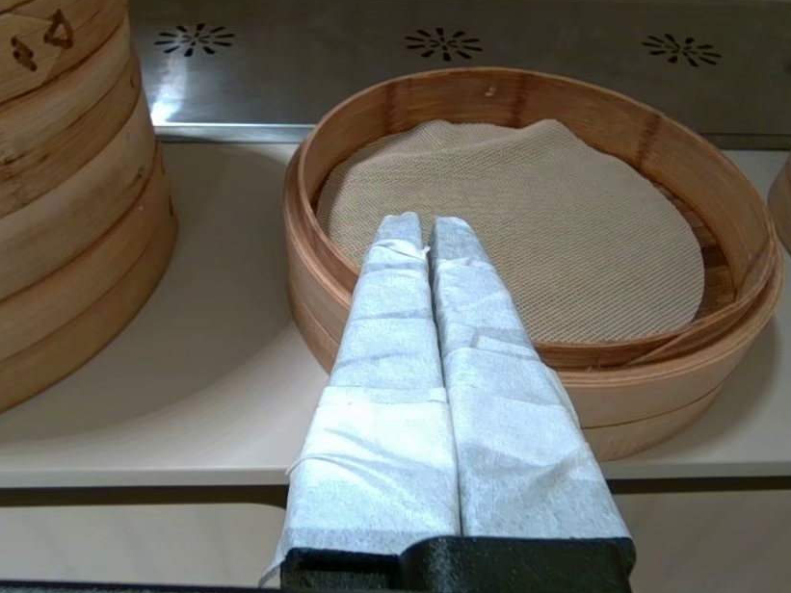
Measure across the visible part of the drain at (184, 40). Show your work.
Physical span ≈ 7.7 cm
Edge pixels: (153, 44), (235, 36)
Span in the image = √((235 − 153)² + (44 − 36)²) = 82 px
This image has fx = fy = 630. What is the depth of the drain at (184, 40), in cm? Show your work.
Depth = focal length × physical span / span in the image = 630 × 7.7 / 82 = 59.2 cm
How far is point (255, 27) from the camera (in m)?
0.616
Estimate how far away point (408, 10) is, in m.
0.651
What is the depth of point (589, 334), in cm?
32.2
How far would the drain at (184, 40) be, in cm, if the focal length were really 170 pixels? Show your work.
Depth = focal length × physical span / span in the image = 170 × 7.7 / 82 = 16.0 cm
